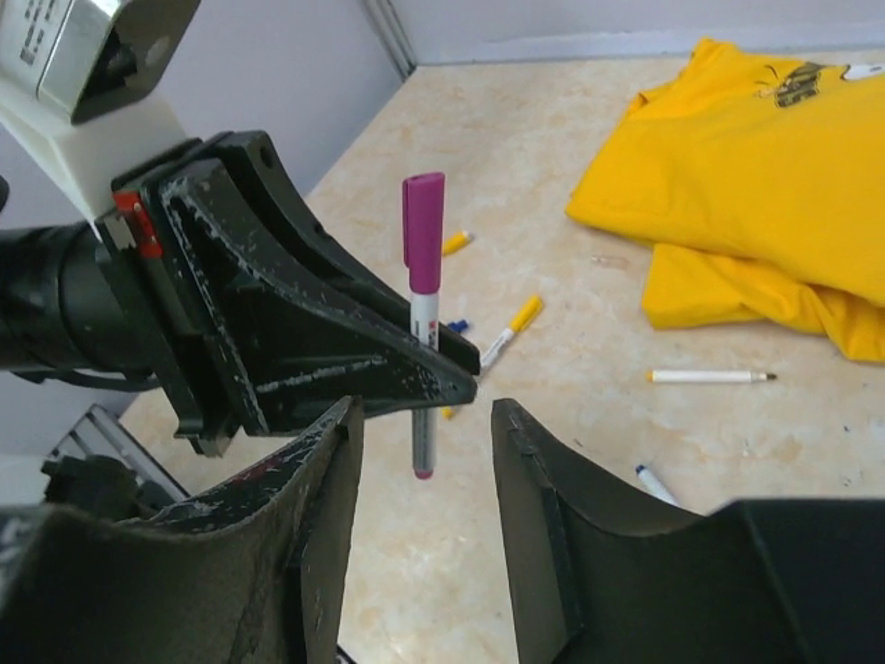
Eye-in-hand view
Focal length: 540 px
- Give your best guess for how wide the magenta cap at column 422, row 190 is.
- 0.012 metres
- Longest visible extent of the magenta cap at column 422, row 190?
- 0.040 metres
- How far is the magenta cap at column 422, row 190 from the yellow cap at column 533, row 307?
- 0.345 metres
